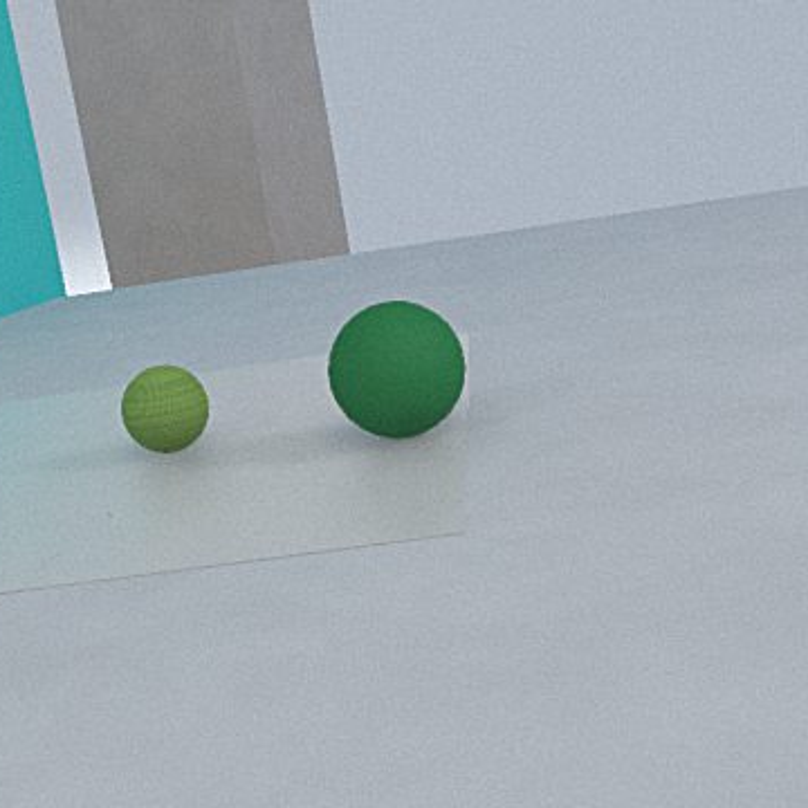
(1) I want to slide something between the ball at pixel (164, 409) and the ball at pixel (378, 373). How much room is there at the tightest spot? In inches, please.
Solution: ~3 in
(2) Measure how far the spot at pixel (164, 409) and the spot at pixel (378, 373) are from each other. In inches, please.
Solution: ~4 in
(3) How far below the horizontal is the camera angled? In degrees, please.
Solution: ~11°
